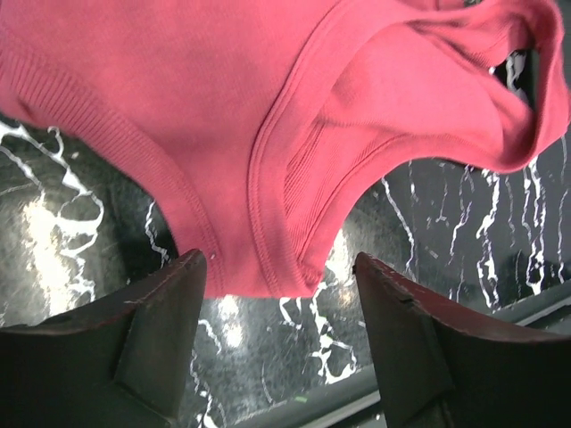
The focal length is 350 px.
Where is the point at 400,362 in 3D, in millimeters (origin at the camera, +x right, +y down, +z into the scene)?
(31, 40, 95)

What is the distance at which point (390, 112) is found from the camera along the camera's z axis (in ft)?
0.559

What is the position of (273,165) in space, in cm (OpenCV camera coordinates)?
(-0.7, -2.5, 17.1)

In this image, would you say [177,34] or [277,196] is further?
[277,196]

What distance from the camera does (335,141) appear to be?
0.191 metres

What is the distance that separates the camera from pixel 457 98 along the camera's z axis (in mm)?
210

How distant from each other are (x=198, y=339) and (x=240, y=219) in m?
0.070

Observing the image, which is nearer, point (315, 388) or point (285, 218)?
point (285, 218)

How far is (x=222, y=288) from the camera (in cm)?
17.9

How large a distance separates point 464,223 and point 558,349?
0.810ft

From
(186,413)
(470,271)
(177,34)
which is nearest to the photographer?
(177,34)

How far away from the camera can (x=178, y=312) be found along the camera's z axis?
11.1cm

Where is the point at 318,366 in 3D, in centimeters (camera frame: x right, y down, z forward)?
(2.1, 9.6, 22.3)

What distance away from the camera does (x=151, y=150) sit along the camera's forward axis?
5.75 inches

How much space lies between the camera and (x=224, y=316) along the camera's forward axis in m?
0.195

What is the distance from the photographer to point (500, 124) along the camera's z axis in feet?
0.823

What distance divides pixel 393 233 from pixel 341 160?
0.069 metres

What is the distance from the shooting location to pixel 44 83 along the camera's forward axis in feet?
0.392

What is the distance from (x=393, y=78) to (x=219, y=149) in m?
0.090

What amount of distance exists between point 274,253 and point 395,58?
0.116 meters

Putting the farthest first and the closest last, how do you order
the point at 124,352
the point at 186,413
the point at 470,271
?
the point at 470,271, the point at 186,413, the point at 124,352

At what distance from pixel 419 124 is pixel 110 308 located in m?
0.177

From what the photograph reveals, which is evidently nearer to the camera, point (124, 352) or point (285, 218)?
point (124, 352)
